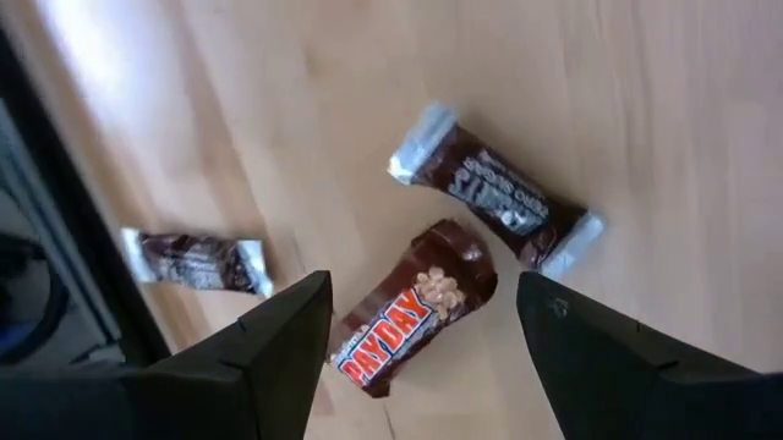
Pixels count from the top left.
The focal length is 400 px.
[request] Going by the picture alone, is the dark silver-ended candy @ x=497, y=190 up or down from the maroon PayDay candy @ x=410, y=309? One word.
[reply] up
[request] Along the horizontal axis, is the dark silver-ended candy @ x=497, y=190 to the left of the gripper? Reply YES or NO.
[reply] NO
